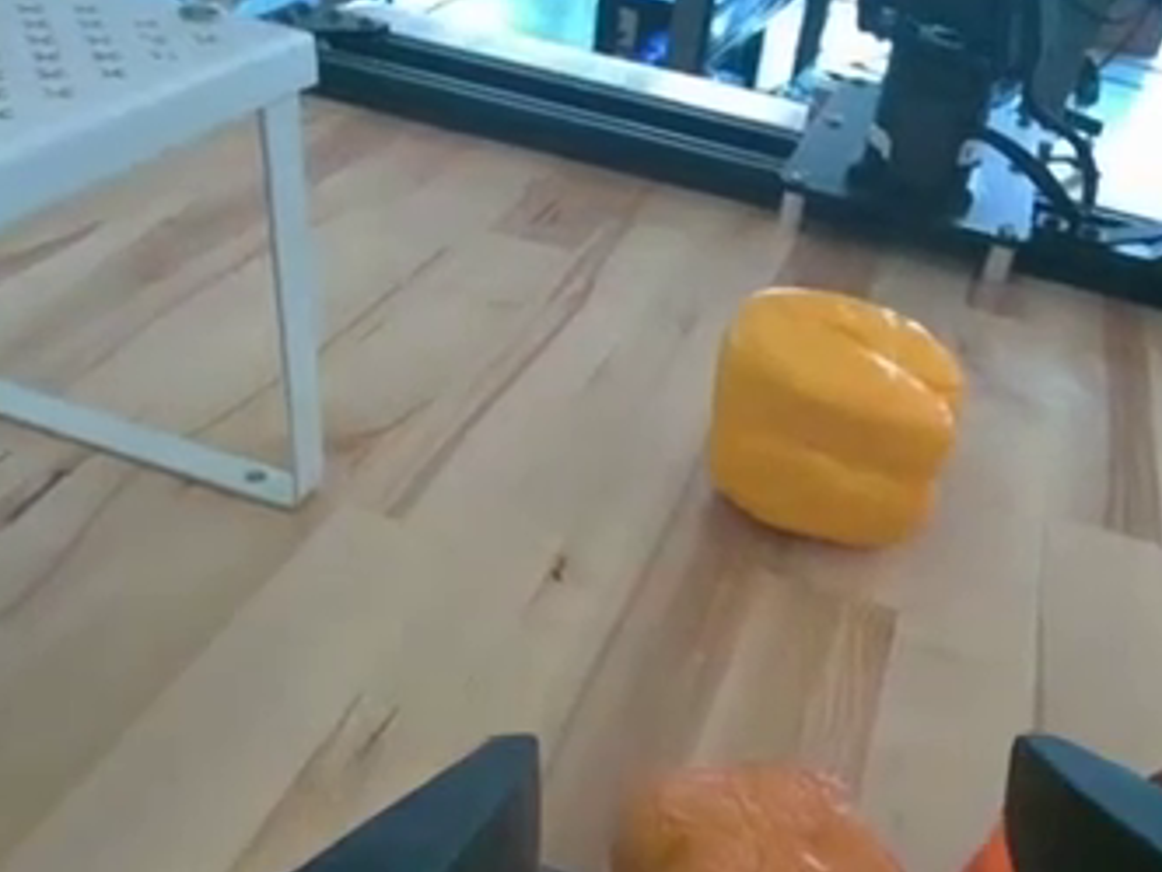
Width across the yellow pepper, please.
74 mm.
